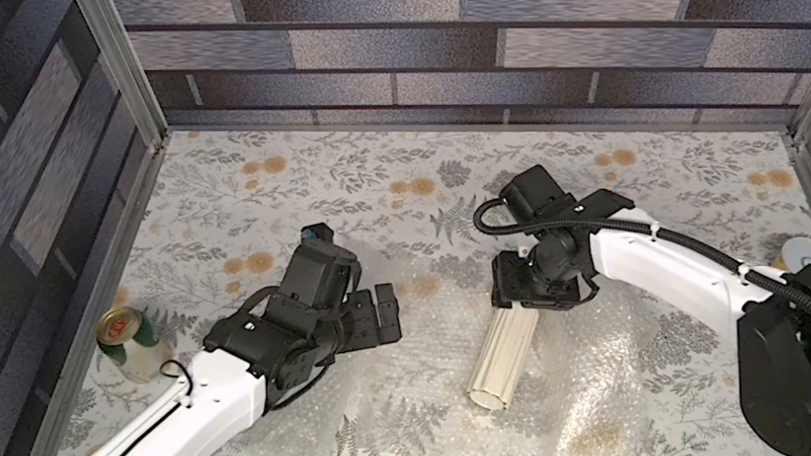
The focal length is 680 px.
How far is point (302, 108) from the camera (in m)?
1.243
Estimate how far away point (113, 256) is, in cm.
112.7
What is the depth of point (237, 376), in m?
0.552
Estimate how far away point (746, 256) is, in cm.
107.0
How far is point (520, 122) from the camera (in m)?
1.266
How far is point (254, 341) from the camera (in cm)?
59.0
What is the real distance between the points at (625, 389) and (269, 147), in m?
0.728
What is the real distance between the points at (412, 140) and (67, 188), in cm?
55.1
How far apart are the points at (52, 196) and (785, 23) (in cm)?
115.7
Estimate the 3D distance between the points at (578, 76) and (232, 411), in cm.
85.6
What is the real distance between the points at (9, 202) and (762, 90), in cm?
119.4
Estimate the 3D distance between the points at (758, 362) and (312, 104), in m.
0.917
